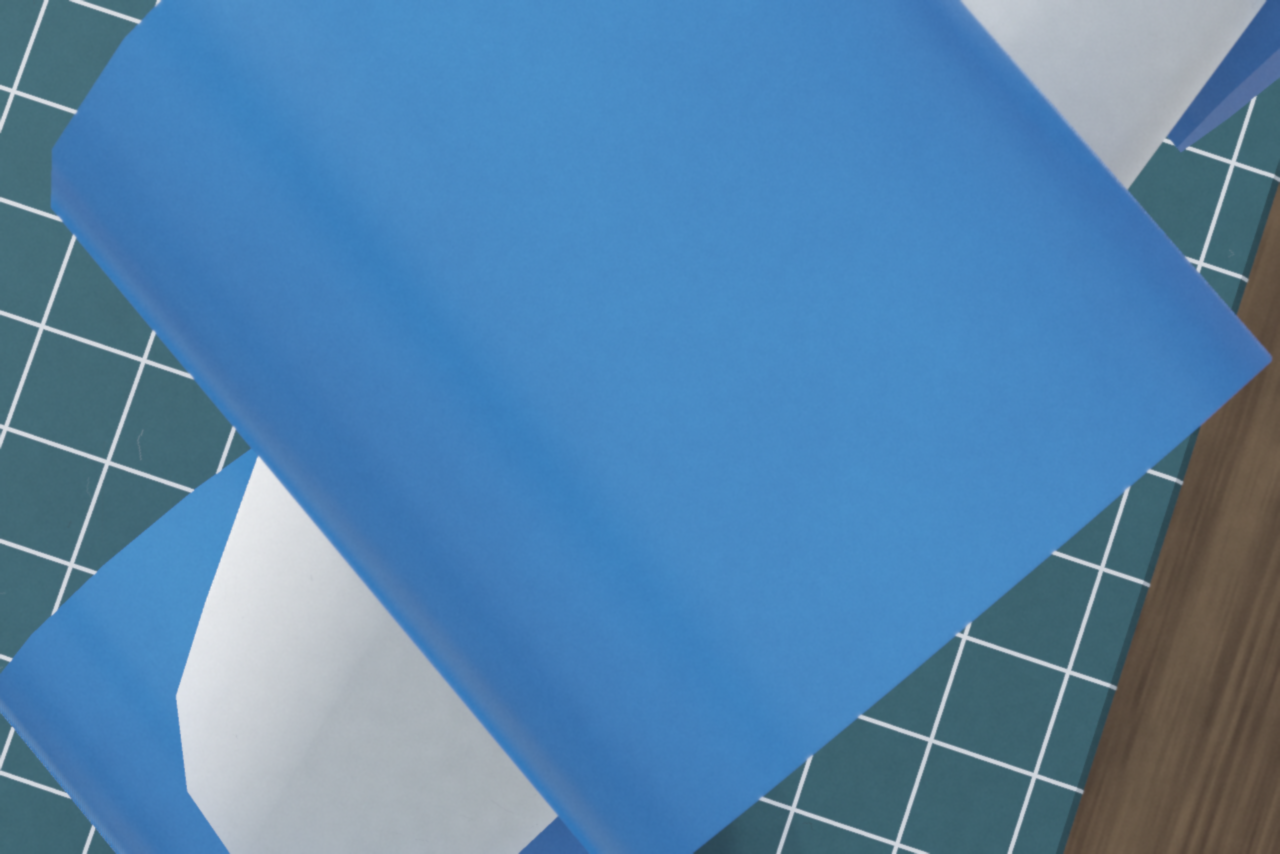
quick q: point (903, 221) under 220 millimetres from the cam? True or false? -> False.
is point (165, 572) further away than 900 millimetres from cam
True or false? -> False.
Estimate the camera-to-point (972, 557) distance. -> Approximately 354 millimetres.
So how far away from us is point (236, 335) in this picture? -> Point (236, 335) sits about 379 millimetres away.
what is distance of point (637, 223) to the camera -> It's roughly 357 millimetres from the lens.
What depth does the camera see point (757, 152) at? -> Depth: 359 millimetres.
